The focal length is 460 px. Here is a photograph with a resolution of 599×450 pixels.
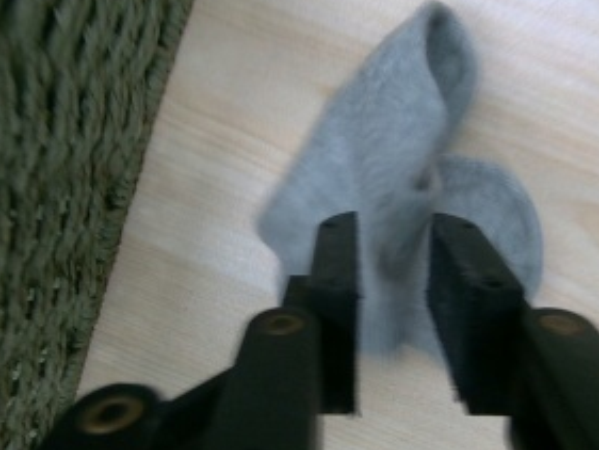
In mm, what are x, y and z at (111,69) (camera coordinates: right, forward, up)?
(-47, 123, 40)

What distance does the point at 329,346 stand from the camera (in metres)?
0.078

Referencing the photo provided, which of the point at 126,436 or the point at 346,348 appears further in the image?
the point at 346,348

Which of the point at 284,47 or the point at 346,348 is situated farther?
the point at 284,47

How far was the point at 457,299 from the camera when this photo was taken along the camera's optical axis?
8.2cm

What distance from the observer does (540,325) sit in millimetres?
69

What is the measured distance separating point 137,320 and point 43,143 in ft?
0.271

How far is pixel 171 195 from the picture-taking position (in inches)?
6.33

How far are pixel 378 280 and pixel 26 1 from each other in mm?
101

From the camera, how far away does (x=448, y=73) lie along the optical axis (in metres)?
0.115

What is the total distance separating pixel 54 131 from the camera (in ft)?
0.369

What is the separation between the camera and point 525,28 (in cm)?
12.7

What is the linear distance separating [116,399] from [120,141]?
0.313 ft

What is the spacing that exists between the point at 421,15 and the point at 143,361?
150 mm

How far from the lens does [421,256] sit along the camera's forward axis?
13.1cm

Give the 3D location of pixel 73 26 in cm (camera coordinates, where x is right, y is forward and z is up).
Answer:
(-4.8, 10.5, 4.3)

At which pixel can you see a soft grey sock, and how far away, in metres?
(403, 169), 0.115 metres

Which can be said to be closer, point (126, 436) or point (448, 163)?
point (126, 436)
